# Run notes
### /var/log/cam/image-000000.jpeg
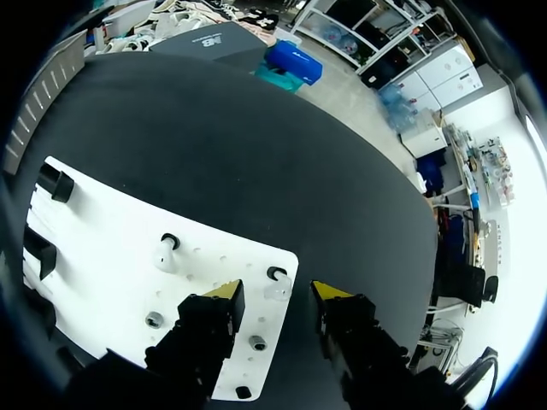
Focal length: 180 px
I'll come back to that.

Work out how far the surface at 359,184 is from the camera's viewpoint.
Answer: 207 millimeters
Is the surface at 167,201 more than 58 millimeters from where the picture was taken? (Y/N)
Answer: Y
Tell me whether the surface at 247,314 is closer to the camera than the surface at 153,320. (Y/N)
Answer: N
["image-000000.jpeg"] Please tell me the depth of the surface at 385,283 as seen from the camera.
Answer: 198 millimeters
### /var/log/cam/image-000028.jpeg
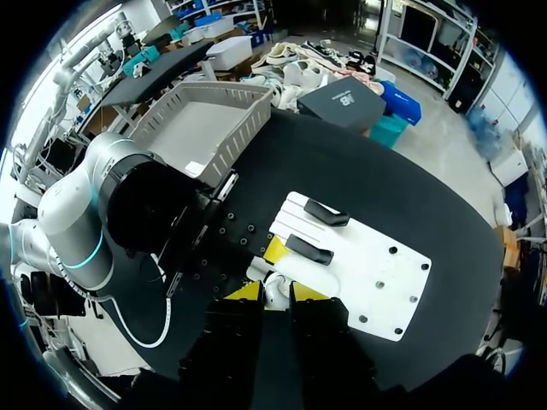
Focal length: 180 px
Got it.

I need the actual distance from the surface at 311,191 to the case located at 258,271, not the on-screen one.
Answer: 161 millimeters
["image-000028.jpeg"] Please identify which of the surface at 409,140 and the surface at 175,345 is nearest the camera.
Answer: the surface at 175,345
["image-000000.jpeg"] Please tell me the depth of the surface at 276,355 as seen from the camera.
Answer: 129 millimeters
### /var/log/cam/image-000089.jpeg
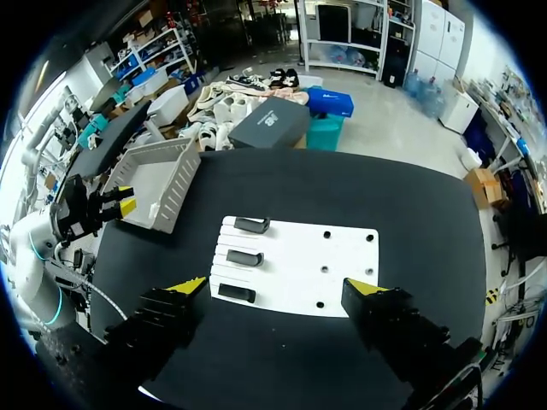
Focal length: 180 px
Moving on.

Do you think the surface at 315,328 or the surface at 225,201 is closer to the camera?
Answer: the surface at 315,328
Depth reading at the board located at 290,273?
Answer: 290 millimeters
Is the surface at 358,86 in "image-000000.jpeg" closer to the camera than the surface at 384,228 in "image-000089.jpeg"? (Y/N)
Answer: N
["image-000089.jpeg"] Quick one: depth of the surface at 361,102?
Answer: 1676 millimeters
